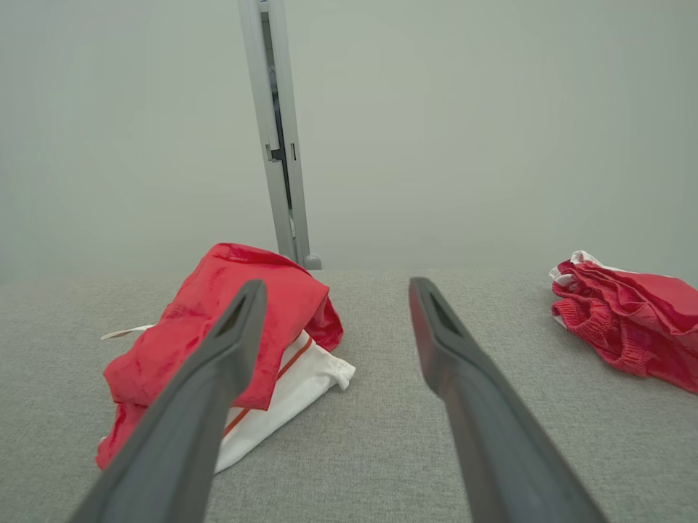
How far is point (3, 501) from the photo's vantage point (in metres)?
0.220

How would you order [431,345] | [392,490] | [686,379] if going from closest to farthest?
[431,345], [392,490], [686,379]

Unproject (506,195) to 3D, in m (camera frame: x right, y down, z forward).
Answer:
(0.329, -0.139, 0.776)

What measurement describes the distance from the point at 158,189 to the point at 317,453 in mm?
761

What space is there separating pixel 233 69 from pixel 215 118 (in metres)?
0.104

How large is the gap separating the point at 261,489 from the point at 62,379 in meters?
0.236

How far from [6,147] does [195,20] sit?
56.7 centimetres

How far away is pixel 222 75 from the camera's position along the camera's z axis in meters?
0.696

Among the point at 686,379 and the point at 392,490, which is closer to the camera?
the point at 392,490

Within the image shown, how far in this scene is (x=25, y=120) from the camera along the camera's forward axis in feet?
2.438

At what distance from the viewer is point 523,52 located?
0.660m

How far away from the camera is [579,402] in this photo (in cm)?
28.3

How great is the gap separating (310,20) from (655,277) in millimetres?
658

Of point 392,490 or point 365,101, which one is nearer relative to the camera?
point 392,490

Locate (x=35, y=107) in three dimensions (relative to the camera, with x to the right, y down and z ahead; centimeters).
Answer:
(-69.9, -34.6, 73.1)

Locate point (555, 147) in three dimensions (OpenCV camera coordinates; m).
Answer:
(0.407, -0.226, 0.729)

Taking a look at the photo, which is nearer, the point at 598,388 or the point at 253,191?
the point at 598,388

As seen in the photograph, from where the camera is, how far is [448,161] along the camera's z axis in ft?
2.463

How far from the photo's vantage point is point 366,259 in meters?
0.860

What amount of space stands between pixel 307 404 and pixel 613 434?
0.715ft

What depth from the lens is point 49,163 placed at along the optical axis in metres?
0.788

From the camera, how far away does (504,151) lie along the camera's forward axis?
73.7 cm

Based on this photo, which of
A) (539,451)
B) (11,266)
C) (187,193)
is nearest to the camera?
(539,451)
